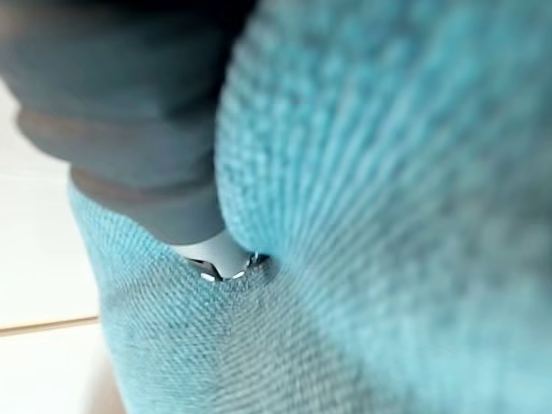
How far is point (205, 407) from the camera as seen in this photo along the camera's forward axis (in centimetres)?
9.1

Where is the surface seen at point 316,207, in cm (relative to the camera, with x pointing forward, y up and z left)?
(6.0, 0.0, -0.8)

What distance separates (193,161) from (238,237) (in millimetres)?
25

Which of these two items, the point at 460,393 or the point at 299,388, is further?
the point at 299,388

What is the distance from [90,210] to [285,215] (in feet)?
0.25

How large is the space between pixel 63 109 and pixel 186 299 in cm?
6.5

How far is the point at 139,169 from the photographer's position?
0.244 feet

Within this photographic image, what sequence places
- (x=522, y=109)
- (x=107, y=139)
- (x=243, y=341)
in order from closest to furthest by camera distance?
(x=522, y=109)
(x=107, y=139)
(x=243, y=341)

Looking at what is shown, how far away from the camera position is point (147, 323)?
0.10m

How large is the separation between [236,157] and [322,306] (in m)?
0.04

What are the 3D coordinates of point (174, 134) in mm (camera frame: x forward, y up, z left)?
(66, 16, 23)

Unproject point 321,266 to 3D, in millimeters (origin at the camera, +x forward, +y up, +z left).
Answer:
(62, -13, -10)

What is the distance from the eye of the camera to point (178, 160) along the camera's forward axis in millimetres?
74

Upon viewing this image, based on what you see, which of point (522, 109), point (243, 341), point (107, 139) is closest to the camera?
point (522, 109)

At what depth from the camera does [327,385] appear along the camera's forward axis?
65mm

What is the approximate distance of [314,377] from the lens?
0.07 m

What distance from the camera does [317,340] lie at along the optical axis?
65 mm

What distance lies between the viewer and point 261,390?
0.08 meters

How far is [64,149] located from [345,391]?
0.08 meters

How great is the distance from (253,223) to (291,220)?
1.4 cm

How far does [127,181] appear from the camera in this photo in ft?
0.25

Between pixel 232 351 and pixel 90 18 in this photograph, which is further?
pixel 232 351

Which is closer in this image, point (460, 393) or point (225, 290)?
point (460, 393)
